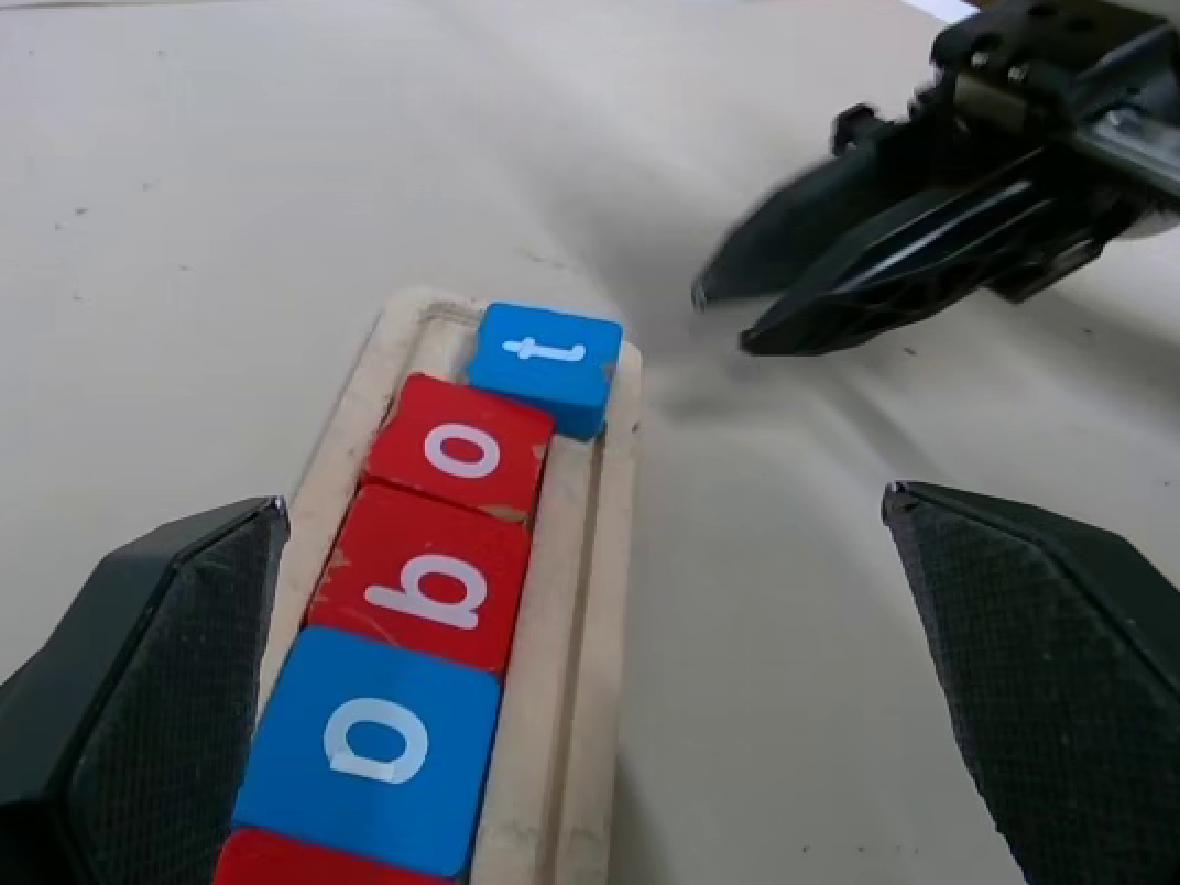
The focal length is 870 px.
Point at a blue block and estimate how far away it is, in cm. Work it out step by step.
Position in the image: (368, 760)
Edge pixels: (347, 850), (399, 650)
Apparent size = sqrt((399 - 347)**2 + (850 - 650)**2) = 207 px
Actual size ~ 3.0 cm
Distance from the camera = focal length * actual size / apparent size = 870 * 3.0 / 207 = 12.6 cm
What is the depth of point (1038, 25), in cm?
17.8
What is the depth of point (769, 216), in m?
0.20
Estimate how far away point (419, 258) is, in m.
0.22
